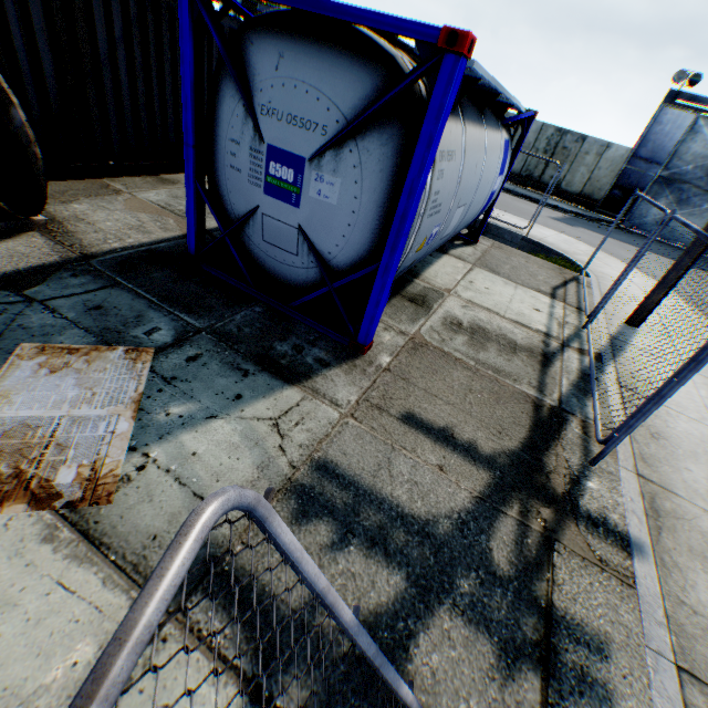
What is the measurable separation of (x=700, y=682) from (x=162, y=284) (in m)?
6.02

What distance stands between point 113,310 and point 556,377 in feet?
18.7

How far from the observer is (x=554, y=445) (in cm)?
388

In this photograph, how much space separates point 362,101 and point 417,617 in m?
4.11

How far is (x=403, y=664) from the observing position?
81.0 inches

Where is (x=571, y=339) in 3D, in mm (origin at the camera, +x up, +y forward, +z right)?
(261, 6184, 3797)

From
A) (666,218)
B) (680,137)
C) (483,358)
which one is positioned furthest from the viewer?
(680,137)

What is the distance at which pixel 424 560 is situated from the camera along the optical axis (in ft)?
8.39

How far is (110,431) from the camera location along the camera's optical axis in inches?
108

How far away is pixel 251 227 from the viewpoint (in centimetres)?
434

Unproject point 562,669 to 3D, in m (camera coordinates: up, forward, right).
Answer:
(-1.99, 2.23, 1.31)

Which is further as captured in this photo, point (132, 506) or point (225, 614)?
point (132, 506)

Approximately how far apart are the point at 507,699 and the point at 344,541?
1.25 m

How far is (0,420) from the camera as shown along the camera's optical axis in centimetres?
260

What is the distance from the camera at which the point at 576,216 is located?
19578 mm

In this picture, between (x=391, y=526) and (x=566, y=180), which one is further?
(x=566, y=180)

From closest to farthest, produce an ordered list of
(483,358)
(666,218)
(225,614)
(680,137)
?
1. (225,614)
2. (483,358)
3. (666,218)
4. (680,137)

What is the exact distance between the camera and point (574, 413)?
445 centimetres

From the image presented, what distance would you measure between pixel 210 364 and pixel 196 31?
3.41 metres

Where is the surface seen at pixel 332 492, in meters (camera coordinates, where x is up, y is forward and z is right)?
(-1.10, 2.80, -0.17)

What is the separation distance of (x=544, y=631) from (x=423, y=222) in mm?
3732

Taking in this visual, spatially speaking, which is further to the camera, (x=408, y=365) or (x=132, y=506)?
(x=408, y=365)

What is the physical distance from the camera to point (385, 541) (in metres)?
2.60
